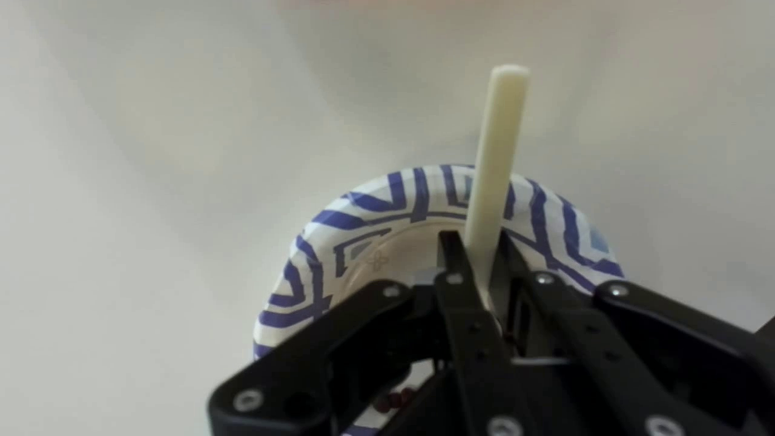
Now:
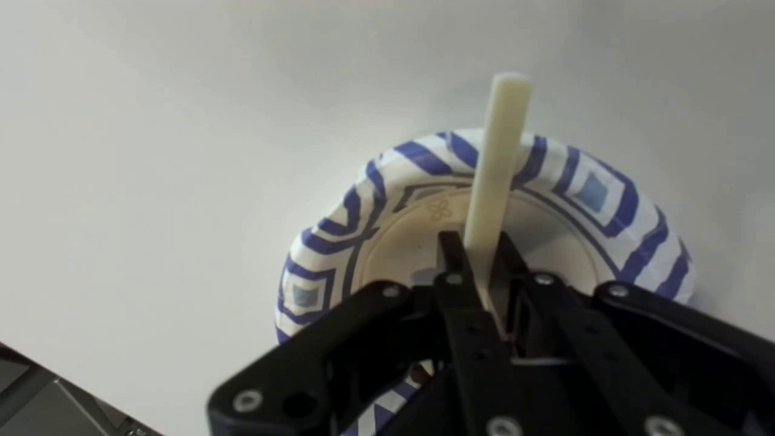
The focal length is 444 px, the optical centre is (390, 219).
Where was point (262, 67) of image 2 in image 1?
[106, 142]
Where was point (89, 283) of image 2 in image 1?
out of view
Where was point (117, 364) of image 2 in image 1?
out of view
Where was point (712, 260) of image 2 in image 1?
hidden
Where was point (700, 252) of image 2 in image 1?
hidden
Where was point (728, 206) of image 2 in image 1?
hidden
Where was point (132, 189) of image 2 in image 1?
out of view
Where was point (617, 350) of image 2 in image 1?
on the gripper
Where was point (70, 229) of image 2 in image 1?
out of view
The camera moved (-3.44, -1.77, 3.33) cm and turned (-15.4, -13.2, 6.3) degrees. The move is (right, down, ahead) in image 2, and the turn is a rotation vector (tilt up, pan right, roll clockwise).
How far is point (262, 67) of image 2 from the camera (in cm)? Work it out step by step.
Same point in image 1: (106, 142)
Lens distortion: small
With the camera's turn undone = (106, 142) rotated by (15.4, 13.2, -6.3) degrees = (207, 53)
Parallax in x = 207 - 262 = -55 px
Pixels from centre = 207 - 390 = -183 px
Depth = (focal length * move right - pixels from centre * move ahead) / parallax = (444 * (-3.44) - (-183) * 3.33) / (-55) = (-1527.36 - (-609.39)) / (-55) = -917.97 / (-55) = 16.7 cm
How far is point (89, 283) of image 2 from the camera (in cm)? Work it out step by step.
Same point in image 1: out of view, so can't triangulate
Estimated depth: about 22.7 cm
